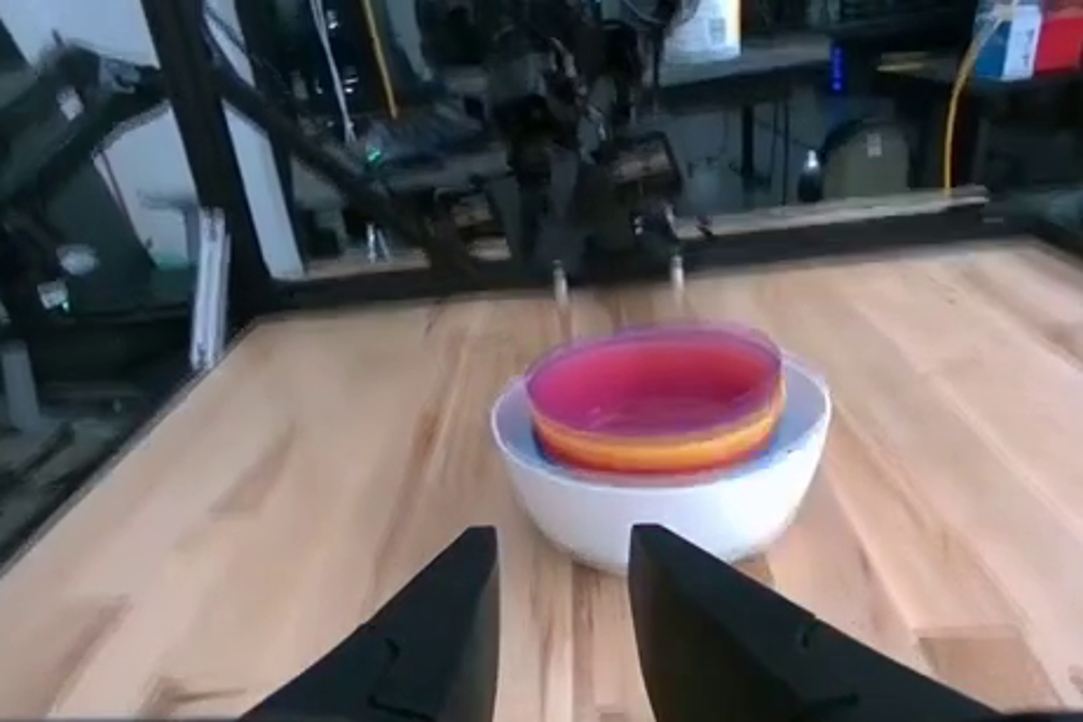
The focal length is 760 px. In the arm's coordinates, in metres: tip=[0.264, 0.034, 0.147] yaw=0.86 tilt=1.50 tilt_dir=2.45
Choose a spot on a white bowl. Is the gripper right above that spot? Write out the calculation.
White bowl: pixel (730, 507)
Where the gripper would land: below the picture
Offset right in the picture ≈ 0.071 m
Offset up in the picture ≈ 0.176 m
Picture right, in the arm's axes = (cos(yaw), sin(yaw)) = (cos(0.86), sin(0.86)) = (0.652, 0.758)
Picture up, in the arm's axes = (-sin(yaw), cos(yaw)) = (-0.758, 0.652)
Move = offset right * picture right + offset up * picture up = 0.071 * (0.652, 0.758) + 0.176 * (-0.758, 0.652) = (-0.087, 0.169) m
Target = tip + move = (0.264, 0.034) + (-0.087, 0.169) = (0.177, 0.203) m
Distance to move = sqrt((-0.087)^2 + 0.169^2) = 0.190 m
Lined up (within 0.02 m)? 0.190 >= 0.02, so no
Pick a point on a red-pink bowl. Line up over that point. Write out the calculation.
Red-pink bowl: pixel (671, 383)
Where the gripper would land: below the picture
Offset right in the picture ≈ 0.071 m
Offset up in the picture ≈ 0.295 m
Picture right, in the arm's axes = (cos(yaw), sin(yaw)) = (cos(0.86), sin(0.86)) = (0.652, 0.758)
Picture up, in the arm's axes = (-sin(yaw), cos(yaw)) = (-0.758, 0.652)
Move = offset right * picture right + offset up * picture up = 0.071 * (0.652, 0.758) + 0.295 * (-0.758, 0.652) = (-0.177, 0.246) m
Target = tip + move = (0.264, 0.034) + (-0.177, 0.246) = (0.087, 0.280) m
Distance to move = sqrt((-0.177)^2 + 0.246^2) = 0.303 m
Already lined up (within 0.02 m)? 0.303 >= 0.02, so no
